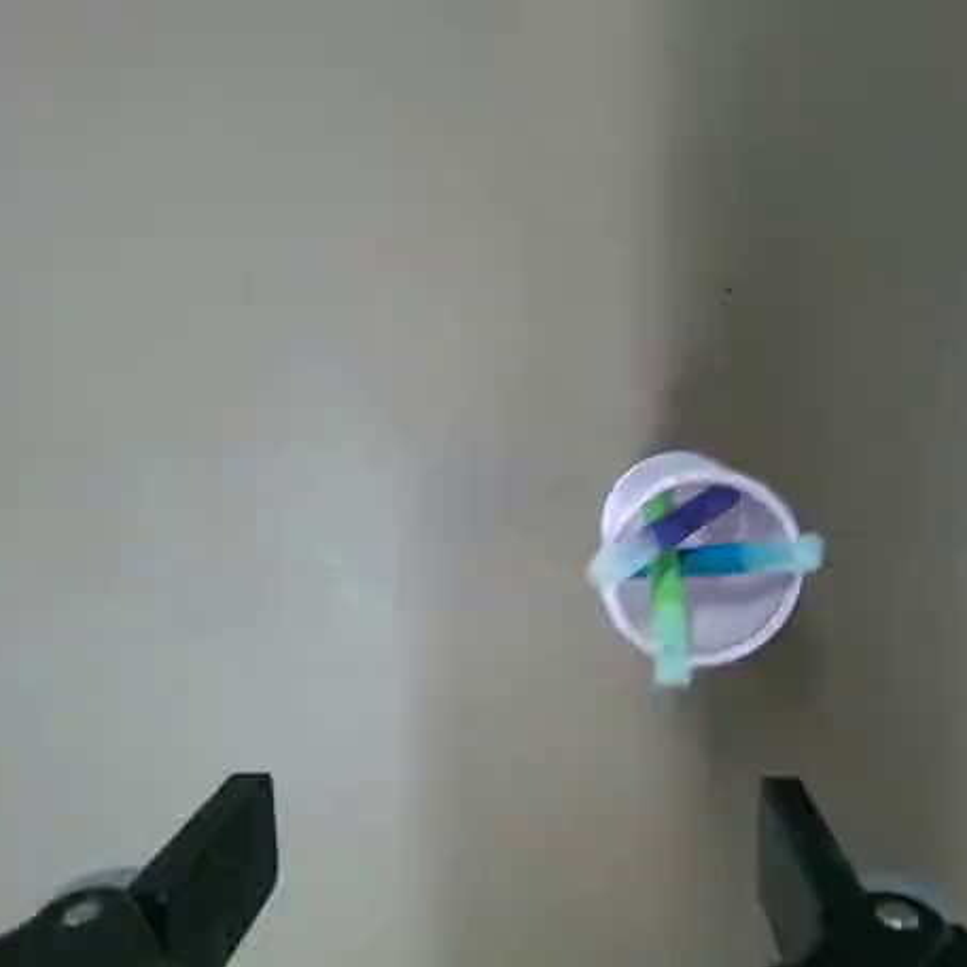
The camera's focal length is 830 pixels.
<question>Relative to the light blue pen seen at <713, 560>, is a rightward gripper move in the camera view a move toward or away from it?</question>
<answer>toward</answer>
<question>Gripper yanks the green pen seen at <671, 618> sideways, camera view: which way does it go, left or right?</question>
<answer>left</answer>
